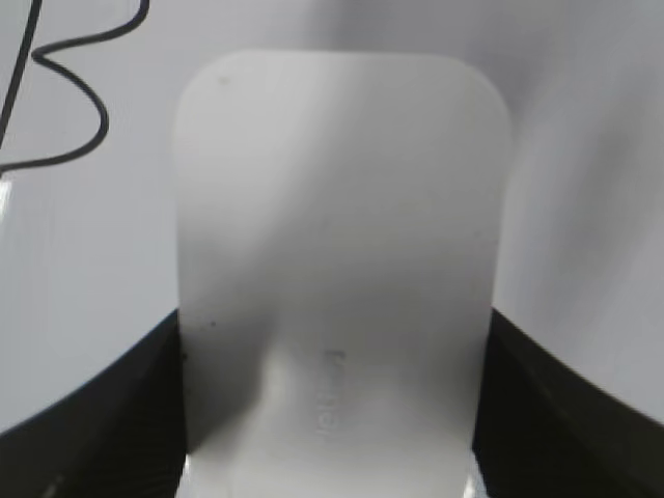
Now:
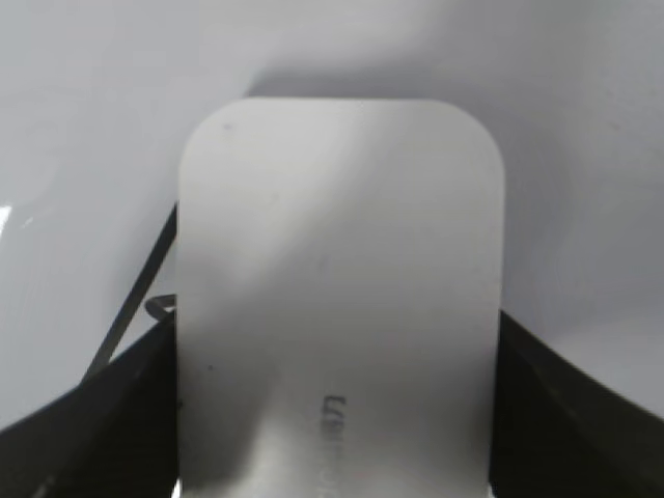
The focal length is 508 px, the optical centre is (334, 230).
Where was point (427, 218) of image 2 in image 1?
out of view
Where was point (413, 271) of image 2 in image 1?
out of view
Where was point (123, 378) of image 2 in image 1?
on the gripper
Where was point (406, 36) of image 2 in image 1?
out of view
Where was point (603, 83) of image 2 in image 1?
out of view
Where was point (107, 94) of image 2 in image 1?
out of view
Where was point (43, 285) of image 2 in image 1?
out of view
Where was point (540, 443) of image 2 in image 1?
on the gripper
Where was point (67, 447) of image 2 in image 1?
on the gripper
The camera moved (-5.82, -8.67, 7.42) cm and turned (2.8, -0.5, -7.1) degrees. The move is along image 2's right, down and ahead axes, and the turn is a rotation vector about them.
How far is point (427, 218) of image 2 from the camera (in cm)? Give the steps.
In image 1: out of view, so can't triangulate
Depth by eye ≈ 9.5 cm
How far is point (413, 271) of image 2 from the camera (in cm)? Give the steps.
In image 1: out of view, so can't triangulate
Depth by eye ≈ 9.5 cm
